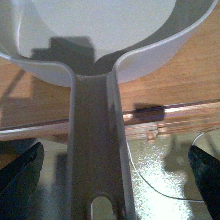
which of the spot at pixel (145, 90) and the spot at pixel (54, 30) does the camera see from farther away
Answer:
the spot at pixel (54, 30)
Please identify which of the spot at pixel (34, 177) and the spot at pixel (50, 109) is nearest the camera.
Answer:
the spot at pixel (34, 177)
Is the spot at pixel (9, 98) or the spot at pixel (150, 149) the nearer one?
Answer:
the spot at pixel (9, 98)
